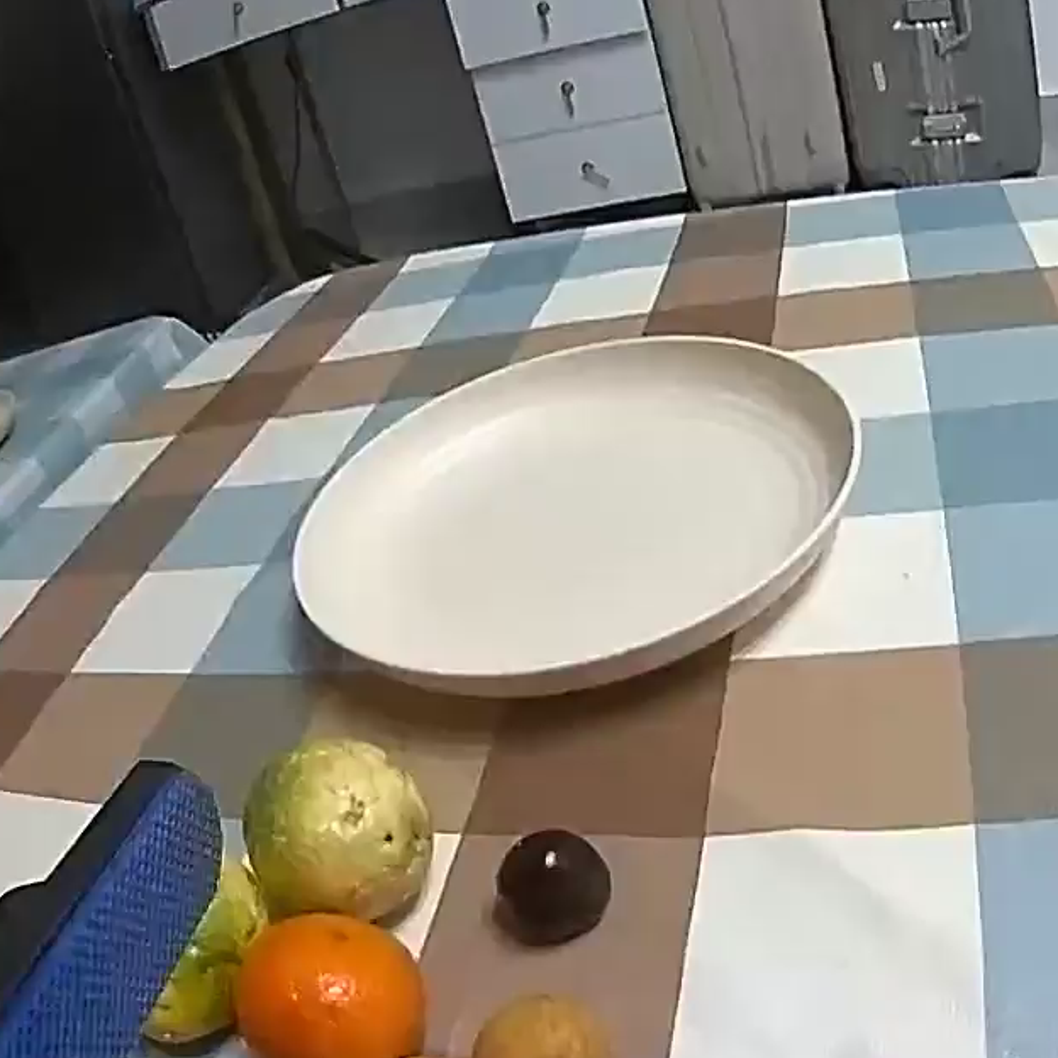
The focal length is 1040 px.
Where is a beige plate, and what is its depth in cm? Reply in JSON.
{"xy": [585, 516], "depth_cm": 37.6}
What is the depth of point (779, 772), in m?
0.26
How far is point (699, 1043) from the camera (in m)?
0.20
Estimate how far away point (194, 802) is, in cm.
9.7
